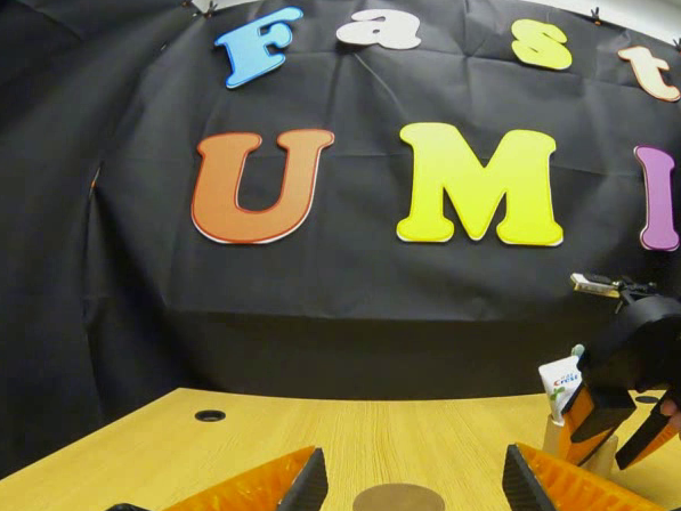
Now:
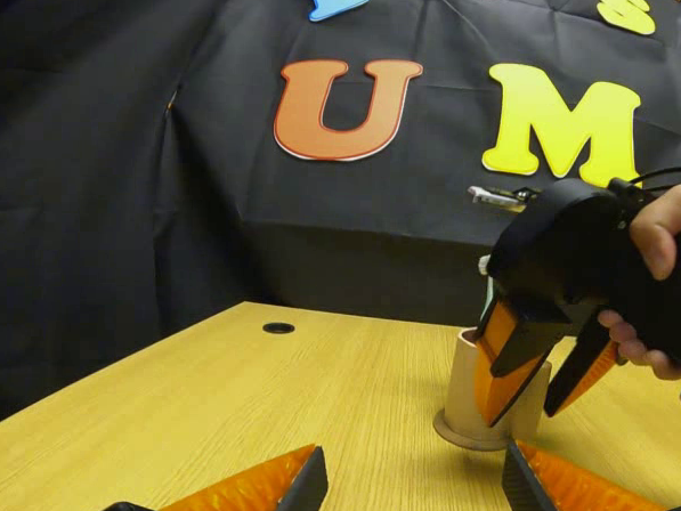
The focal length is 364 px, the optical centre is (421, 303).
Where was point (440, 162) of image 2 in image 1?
[355, 238]
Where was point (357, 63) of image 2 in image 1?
[270, 135]
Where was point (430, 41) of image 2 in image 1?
[342, 105]
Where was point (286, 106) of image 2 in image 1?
[202, 186]
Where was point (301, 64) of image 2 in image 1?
[216, 138]
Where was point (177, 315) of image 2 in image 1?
[116, 402]
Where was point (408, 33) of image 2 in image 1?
[321, 97]
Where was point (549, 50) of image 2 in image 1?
[461, 102]
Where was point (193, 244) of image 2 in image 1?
[124, 331]
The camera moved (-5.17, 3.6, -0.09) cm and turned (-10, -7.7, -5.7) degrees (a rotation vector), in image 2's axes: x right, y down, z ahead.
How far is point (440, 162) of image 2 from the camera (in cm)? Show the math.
In image 1: (355, 238)
Lens distortion: too large to triangulate
Depth ≈ 61.7 cm
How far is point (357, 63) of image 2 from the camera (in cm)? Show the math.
In image 1: (270, 135)
Lens distortion: too large to triangulate
Depth ≈ 57.7 cm
